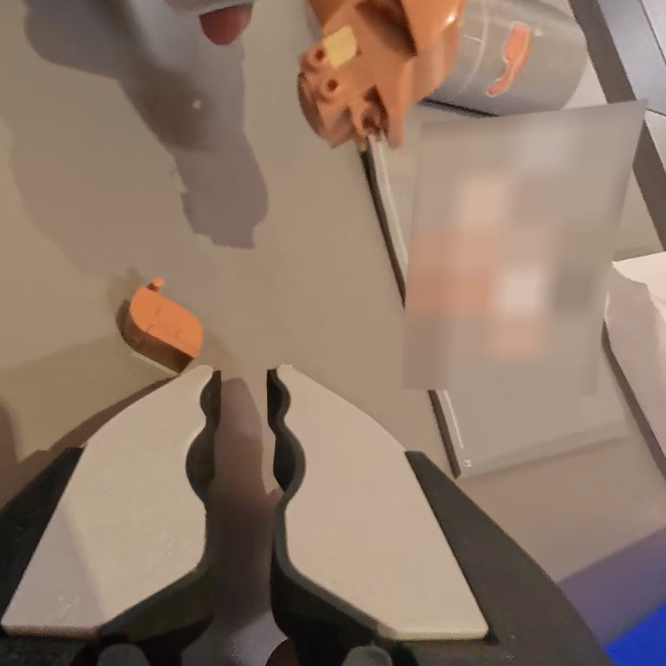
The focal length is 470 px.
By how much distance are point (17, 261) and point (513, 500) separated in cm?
21.1

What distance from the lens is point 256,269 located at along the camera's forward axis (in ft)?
0.602

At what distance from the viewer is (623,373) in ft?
0.953

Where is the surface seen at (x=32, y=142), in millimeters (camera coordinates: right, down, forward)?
(-100, -62, 152)

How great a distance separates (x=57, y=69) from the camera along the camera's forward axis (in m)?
0.169

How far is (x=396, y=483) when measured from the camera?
0.088 m

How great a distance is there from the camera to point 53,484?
7.4 centimetres

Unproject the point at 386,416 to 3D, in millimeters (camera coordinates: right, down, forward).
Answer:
(19, 35, 191)

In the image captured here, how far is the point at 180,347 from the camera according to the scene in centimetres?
13.7

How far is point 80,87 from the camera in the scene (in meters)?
0.171

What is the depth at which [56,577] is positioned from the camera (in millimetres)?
58

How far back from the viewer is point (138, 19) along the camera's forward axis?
0.652 feet

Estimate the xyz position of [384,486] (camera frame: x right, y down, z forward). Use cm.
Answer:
(0.9, 2.9, 8.6)
